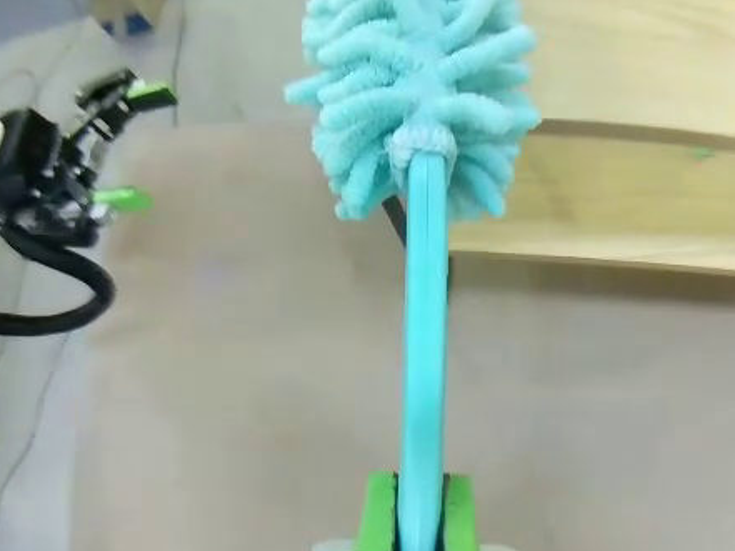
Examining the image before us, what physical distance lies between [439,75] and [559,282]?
445 millimetres

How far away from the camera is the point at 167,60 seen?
171.7 centimetres

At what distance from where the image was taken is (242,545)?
0.55m

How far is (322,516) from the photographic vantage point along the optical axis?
0.54 meters

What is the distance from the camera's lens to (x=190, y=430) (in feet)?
1.96

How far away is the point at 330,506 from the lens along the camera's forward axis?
1.787 ft

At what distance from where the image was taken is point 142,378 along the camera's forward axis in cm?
62.6

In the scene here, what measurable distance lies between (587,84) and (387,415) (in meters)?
0.39

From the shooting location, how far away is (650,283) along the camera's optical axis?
532mm

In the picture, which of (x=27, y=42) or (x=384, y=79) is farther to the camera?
(x=27, y=42)

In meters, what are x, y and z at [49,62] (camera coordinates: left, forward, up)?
(1.137, 1.864, 0.788)

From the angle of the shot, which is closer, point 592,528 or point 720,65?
point 720,65

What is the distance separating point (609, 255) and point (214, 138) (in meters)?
0.48

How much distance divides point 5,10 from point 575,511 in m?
2.42

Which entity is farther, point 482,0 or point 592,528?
point 592,528

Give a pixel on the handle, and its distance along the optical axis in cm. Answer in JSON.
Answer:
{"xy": [415, 536], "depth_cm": 11.9}

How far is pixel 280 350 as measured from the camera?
0.60 metres

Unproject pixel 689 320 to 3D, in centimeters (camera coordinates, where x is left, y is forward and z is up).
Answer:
(-30.5, 51.3, -3.7)
